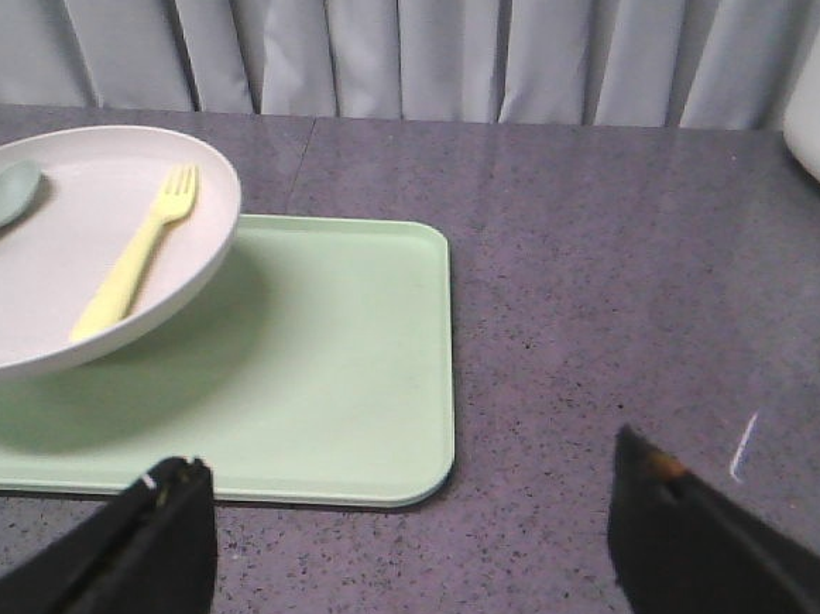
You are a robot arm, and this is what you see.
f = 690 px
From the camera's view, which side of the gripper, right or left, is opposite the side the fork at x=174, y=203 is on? Right.
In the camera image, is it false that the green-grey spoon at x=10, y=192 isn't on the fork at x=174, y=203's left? Yes.
